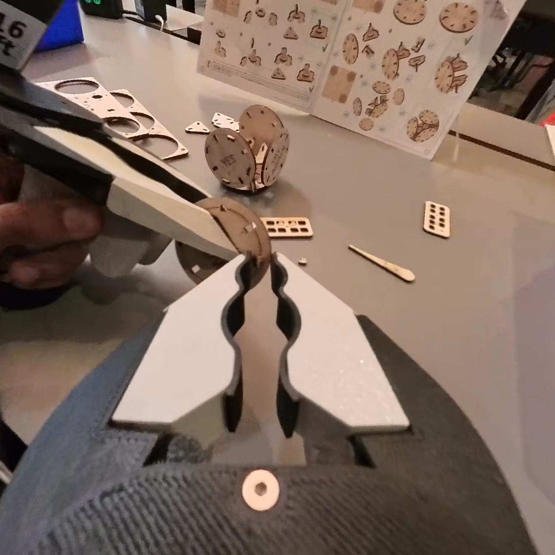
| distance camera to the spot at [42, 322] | 19 cm |
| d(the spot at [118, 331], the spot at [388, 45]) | 44 cm |
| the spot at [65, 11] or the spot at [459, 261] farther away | the spot at [65, 11] |
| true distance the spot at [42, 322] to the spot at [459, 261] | 34 cm |
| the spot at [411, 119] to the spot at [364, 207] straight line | 17 cm |
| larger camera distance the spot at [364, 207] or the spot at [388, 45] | the spot at [388, 45] |
